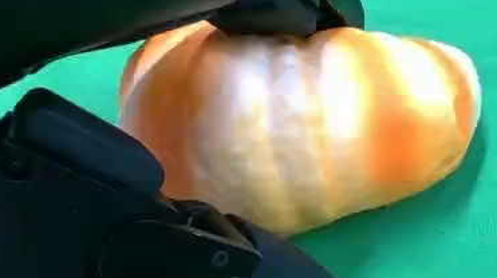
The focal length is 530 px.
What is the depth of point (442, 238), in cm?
13.5
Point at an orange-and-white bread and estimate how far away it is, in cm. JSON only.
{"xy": [320, 130], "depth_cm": 12.1}
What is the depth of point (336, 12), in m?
0.132
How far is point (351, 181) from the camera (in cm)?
12.5
